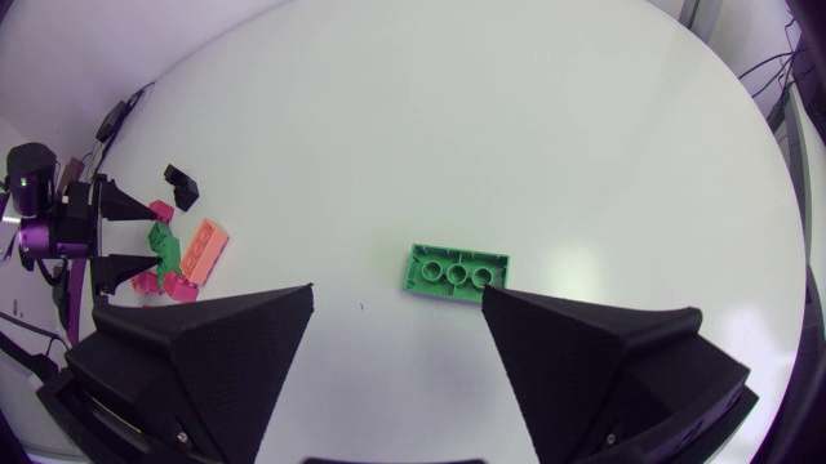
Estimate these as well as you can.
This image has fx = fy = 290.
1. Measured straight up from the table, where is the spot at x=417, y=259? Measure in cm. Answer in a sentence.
It's 1.6 cm up.
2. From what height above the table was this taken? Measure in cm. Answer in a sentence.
The camera is at 20.0 cm.
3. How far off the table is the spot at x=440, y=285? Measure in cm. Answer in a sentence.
It's 1.7 cm up.
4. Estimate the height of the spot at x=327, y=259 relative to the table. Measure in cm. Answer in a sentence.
Its height is 0.0 cm.
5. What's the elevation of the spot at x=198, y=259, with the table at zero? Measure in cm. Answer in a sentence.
It's 2.0 cm up.
